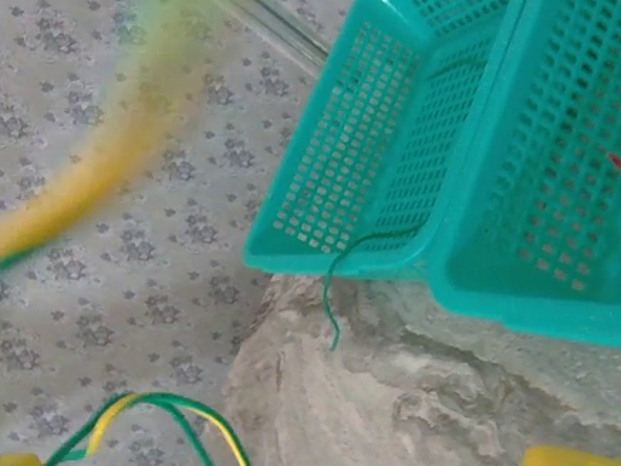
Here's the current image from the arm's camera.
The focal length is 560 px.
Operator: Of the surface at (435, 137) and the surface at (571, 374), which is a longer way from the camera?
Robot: The surface at (435, 137).
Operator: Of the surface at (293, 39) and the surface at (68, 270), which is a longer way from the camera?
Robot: The surface at (293, 39).
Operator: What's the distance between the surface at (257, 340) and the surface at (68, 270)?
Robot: ~0.238 m.
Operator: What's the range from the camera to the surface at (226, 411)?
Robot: ~0.630 m.
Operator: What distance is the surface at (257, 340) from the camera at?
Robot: ~0.655 m.
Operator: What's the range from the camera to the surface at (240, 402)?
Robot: ~0.614 m.
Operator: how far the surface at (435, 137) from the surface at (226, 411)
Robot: ~0.379 m.
